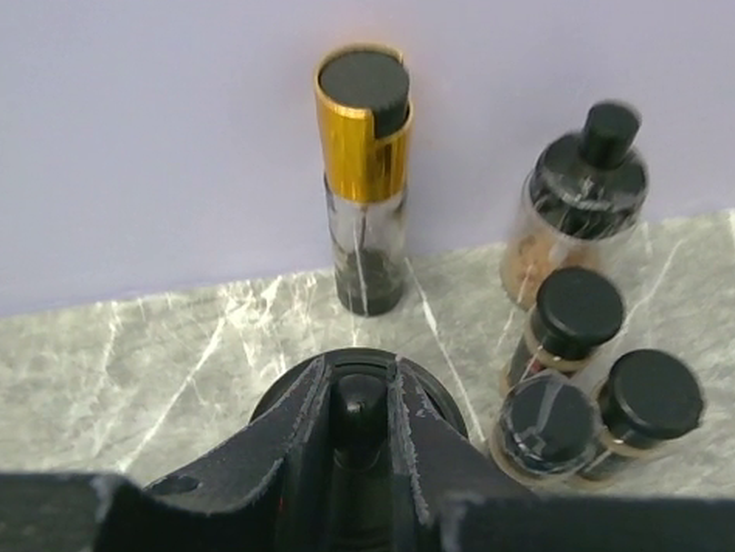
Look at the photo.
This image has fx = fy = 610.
Query: What's the depth to the point at (419, 433)?
Options: 0.096 m | 0.057 m | 0.163 m
Result: 0.096 m
Query: Need to know the nearer one: the point at (117, 351) or the point at (636, 86).
Options: the point at (117, 351) | the point at (636, 86)
Result: the point at (636, 86)
Query: What's the 3D distance the point at (371, 515) to the point at (117, 351)?
Options: 0.417 m | 0.280 m
Result: 0.280 m
Query: From the camera's viewpoint, is the point at (329, 213) closer in than the point at (371, 515)?
Options: Yes | No
Result: No
Query: How far does the camera sit from the point at (734, 448)?
Options: 0.223 m | 0.341 m
Result: 0.341 m
Query: Given 0.5 m, is the point at (555, 137) nearer the camera than that?
Options: Yes | No
Result: Yes
